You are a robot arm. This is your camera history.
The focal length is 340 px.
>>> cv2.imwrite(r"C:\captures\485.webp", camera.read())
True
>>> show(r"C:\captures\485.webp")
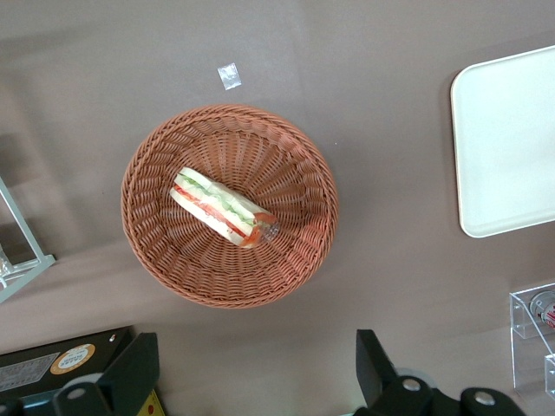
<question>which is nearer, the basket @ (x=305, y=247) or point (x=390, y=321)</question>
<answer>the basket @ (x=305, y=247)</answer>
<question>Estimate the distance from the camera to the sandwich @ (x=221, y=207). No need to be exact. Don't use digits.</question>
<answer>forty-one centimetres</answer>
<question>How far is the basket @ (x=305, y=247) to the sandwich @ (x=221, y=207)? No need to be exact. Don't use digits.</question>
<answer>sixteen centimetres</answer>
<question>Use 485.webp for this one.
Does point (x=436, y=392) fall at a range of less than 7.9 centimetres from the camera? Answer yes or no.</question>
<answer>no</answer>
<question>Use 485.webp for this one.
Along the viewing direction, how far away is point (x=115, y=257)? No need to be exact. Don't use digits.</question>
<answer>fifty-three centimetres</answer>
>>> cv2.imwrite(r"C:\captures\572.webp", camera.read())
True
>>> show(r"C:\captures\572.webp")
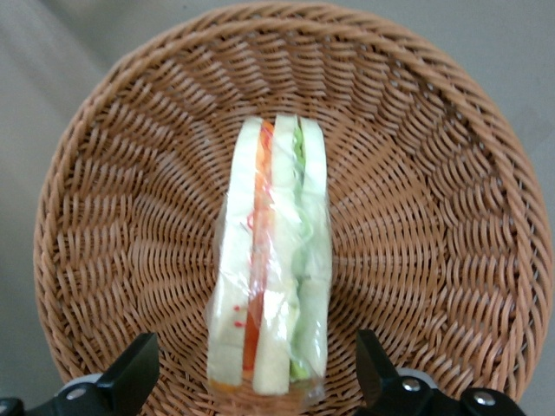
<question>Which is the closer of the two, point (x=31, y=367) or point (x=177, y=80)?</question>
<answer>point (x=177, y=80)</answer>
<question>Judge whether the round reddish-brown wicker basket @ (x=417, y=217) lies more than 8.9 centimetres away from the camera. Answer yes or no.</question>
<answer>yes</answer>
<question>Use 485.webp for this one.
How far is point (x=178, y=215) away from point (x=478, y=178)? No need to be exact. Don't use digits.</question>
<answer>forty-six centimetres</answer>
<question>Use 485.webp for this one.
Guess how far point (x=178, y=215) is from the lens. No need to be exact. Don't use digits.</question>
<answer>fifty centimetres</answer>
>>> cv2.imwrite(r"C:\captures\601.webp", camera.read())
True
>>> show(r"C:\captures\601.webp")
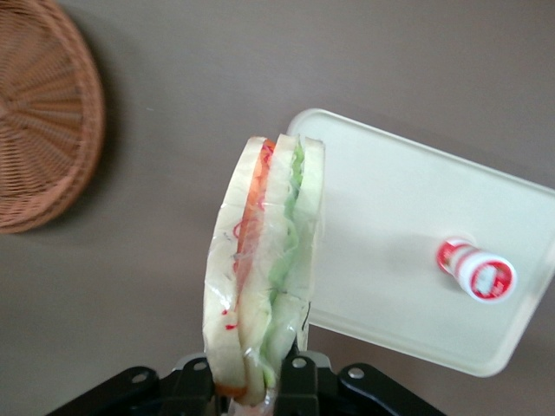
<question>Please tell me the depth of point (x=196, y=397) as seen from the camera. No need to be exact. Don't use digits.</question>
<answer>nine centimetres</answer>
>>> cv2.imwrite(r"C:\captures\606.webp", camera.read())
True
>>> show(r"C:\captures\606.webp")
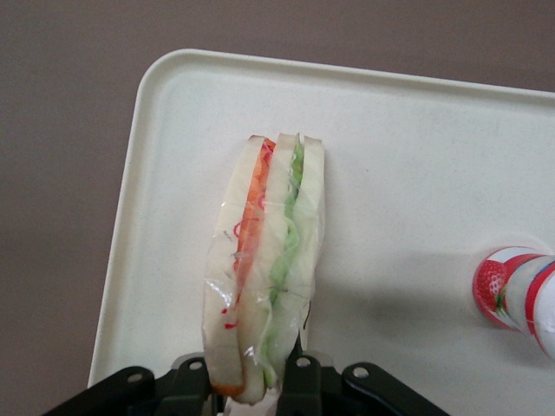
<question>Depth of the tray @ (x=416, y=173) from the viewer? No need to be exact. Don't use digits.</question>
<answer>twenty centimetres</answer>
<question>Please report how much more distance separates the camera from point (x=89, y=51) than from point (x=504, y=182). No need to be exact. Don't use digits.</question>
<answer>three centimetres</answer>
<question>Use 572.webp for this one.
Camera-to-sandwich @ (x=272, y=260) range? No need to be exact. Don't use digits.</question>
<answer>thirteen centimetres</answer>
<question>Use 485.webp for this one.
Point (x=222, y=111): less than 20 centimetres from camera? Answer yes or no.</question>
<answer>no</answer>
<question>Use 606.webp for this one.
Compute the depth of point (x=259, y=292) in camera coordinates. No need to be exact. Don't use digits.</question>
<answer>twelve centimetres</answer>
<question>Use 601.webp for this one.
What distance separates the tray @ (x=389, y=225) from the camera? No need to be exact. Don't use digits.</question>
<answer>forty-two centimetres</answer>
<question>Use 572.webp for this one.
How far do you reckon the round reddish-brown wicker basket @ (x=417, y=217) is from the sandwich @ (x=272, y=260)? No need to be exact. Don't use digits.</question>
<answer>twelve centimetres</answer>
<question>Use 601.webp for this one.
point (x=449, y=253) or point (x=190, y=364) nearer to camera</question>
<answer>point (x=190, y=364)</answer>
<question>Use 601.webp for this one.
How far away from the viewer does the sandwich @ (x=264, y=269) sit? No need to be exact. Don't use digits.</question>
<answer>twelve centimetres</answer>
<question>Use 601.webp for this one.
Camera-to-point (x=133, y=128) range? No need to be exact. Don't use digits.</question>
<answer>forty-one centimetres</answer>
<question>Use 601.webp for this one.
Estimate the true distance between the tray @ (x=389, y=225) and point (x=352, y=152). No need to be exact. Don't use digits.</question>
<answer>ten centimetres</answer>
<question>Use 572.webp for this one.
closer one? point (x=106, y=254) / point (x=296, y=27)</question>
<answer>point (x=296, y=27)</answer>
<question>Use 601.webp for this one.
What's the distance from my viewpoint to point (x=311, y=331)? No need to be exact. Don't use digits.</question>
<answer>forty-four centimetres</answer>
